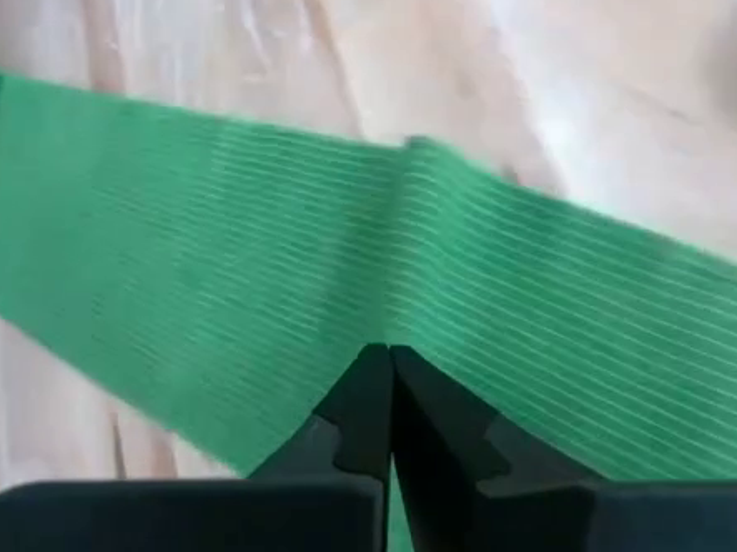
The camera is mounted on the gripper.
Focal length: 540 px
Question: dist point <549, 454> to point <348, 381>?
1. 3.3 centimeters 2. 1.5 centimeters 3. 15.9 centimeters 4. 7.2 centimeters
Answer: 1

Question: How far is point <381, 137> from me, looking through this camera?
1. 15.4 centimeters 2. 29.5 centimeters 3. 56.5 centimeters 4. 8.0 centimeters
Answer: 1

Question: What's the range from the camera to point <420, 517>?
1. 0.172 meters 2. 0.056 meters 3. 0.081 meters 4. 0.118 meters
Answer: 3

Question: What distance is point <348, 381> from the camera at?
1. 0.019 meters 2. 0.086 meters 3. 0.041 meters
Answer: 2

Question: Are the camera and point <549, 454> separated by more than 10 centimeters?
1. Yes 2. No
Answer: 2

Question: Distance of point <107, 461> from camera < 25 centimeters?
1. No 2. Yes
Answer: 2

